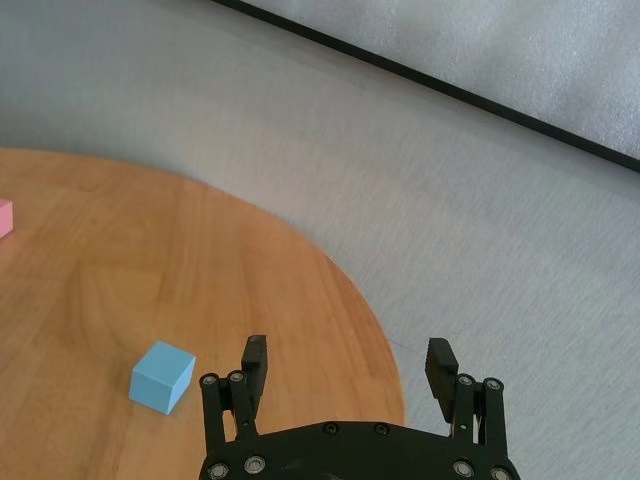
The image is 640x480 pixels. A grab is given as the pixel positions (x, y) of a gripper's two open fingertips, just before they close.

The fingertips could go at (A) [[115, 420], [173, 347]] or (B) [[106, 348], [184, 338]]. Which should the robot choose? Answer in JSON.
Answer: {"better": "A", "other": "misses"}

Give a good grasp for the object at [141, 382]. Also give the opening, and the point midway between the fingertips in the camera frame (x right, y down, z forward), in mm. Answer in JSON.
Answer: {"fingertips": [[127, 370], [196, 401]], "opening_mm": 54, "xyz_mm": [-111, 101, 276]}

